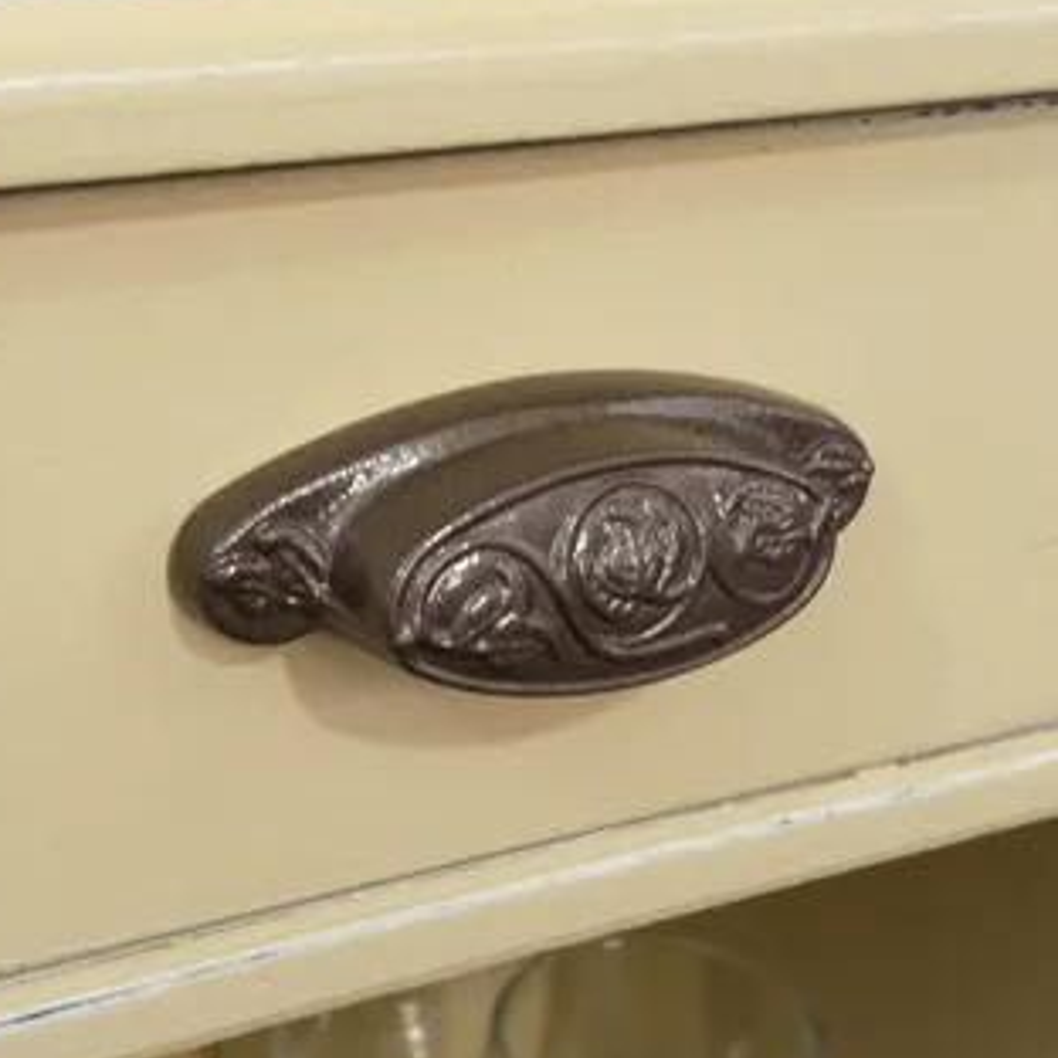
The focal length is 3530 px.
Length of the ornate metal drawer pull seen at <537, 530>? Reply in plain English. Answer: 0.101m end to end.
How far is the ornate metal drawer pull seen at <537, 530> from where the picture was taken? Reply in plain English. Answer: Roughly 0.513m from the viewpoint.
